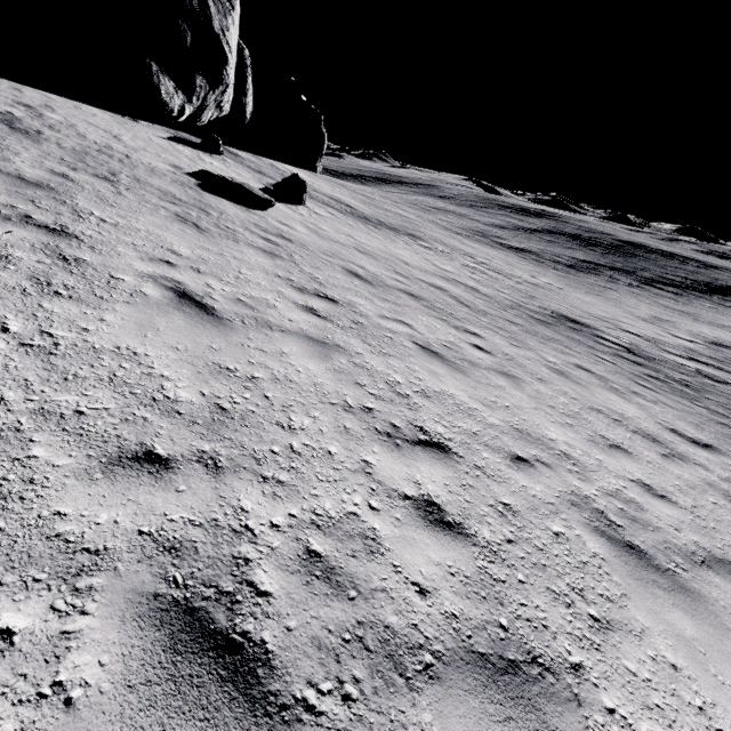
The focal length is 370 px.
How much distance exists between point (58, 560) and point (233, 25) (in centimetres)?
279

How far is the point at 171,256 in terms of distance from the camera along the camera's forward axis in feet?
19.5

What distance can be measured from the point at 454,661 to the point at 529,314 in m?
14.9

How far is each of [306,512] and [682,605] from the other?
3.73 meters

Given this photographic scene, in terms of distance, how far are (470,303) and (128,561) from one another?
12356mm

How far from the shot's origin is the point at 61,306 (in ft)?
12.2

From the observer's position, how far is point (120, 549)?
2.04m

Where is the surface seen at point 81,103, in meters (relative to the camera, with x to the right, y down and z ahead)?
(-13.26, -12.25, 17.08)

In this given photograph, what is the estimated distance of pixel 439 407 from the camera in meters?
5.09

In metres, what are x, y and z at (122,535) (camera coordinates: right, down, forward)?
(-1.40, 0.98, 2.11)

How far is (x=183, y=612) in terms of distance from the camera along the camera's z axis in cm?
190

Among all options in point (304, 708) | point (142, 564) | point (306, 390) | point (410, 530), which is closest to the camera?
point (304, 708)

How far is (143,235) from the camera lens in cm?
624

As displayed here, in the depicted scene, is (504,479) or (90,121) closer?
(504,479)

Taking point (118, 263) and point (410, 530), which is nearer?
point (410, 530)

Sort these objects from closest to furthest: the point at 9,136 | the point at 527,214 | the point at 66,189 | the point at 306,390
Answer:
the point at 306,390 < the point at 66,189 < the point at 9,136 < the point at 527,214

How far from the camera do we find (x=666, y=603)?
342 centimetres

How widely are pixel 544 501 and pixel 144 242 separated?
6916 mm

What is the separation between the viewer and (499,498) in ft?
12.5

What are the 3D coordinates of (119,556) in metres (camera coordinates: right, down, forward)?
(-1.35, 1.05, 2.01)

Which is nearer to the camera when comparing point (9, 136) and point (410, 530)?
point (410, 530)

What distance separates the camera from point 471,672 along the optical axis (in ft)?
7.22

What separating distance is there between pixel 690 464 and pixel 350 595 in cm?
780
